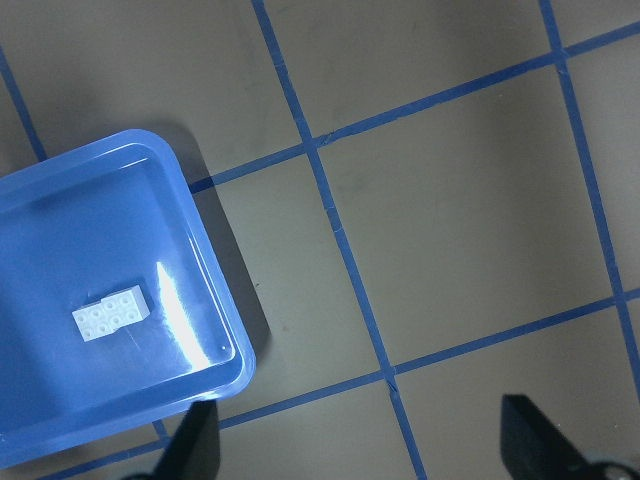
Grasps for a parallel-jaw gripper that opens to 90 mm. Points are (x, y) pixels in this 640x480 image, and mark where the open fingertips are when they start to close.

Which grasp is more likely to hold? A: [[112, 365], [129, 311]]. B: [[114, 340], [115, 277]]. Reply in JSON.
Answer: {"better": "B", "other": "finger_hits_object"}

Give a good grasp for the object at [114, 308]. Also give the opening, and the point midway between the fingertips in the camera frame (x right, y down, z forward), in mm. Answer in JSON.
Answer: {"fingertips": [[102, 285], [127, 335]], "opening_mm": 56, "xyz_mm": [-206, 70, 463]}

